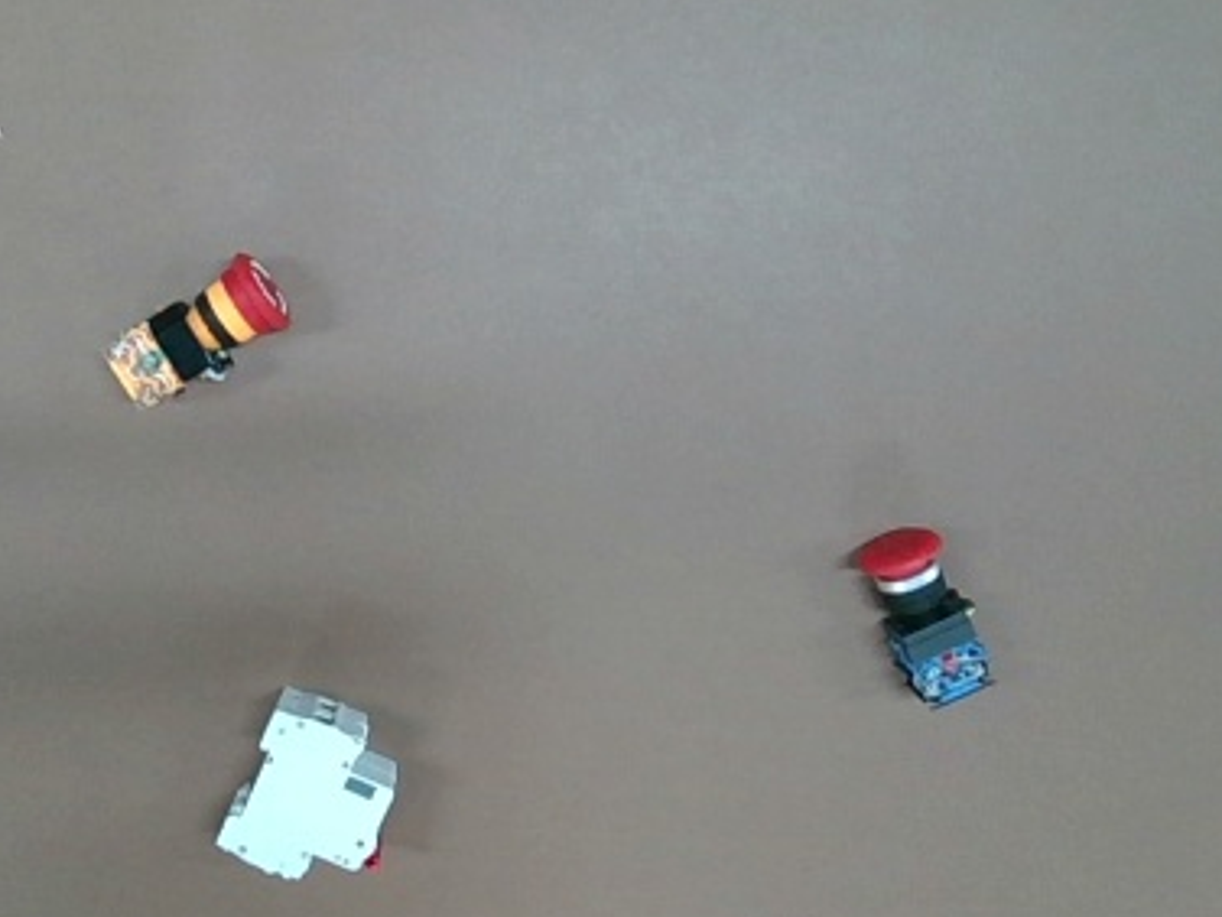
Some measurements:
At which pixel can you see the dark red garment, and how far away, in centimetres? This photo doesn't show any dark red garment.
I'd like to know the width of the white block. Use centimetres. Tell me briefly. I'd estimate 6.4 cm.
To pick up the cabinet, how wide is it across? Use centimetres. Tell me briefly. I can't spot any cabinet.
